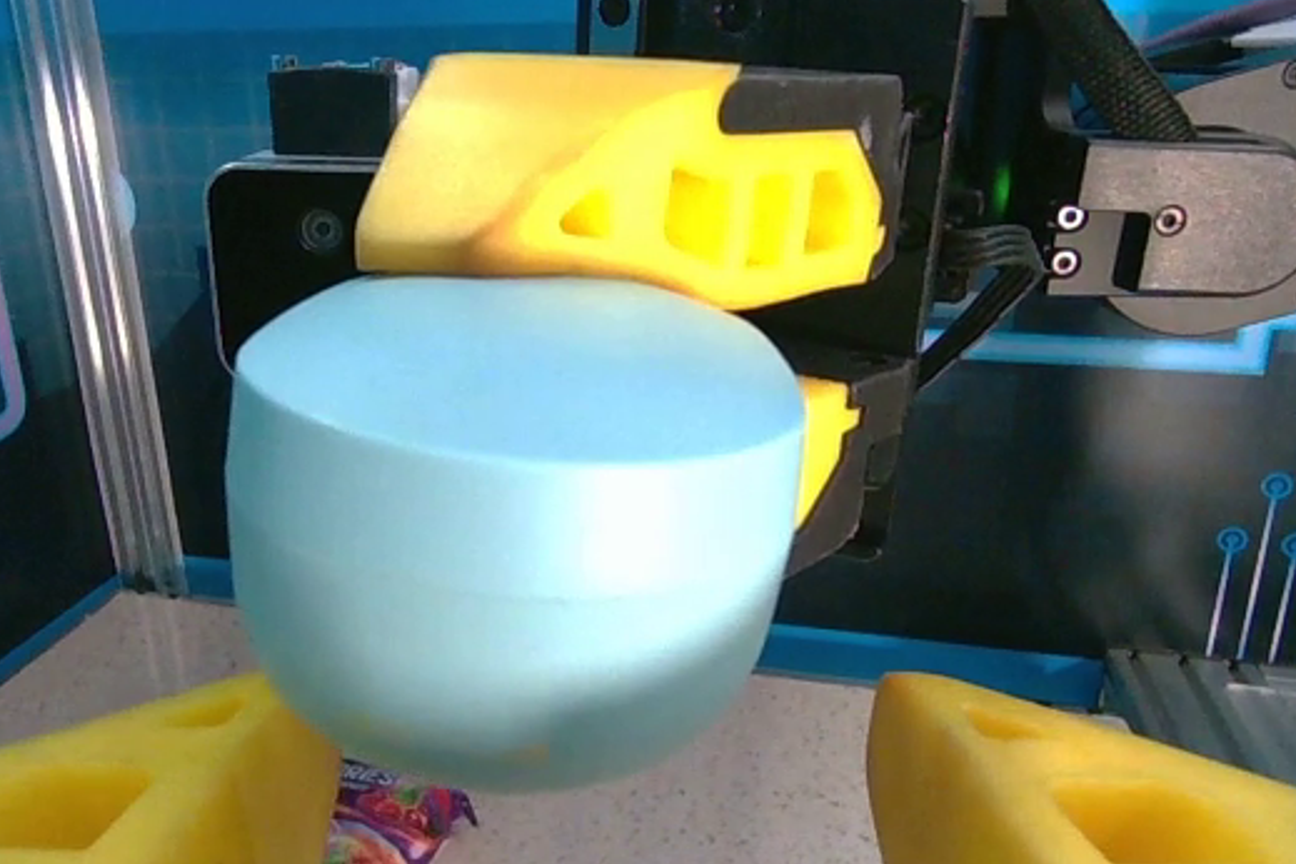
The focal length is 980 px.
**I need the actual distance from the pale blue charging case at pixel <515, 493> to the candy wrapper at pixel <393, 825>, not the on-screen one. Use m. Use a full sentence.**
Going straight from the pale blue charging case at pixel <515, 493> to the candy wrapper at pixel <393, 825> covers 0.452 m.

**Can you see whether the pale blue charging case at pixel <515, 493> or the candy wrapper at pixel <393, 825> is farther from the camera? Use a full sentence.**
Between the pale blue charging case at pixel <515, 493> and the candy wrapper at pixel <393, 825>, the object deeper in the scene is the candy wrapper.

**Before the grasp: does the pale blue charging case at pixel <515, 493> fit within a 0.03 m grip aperture? (yes/no)**
no

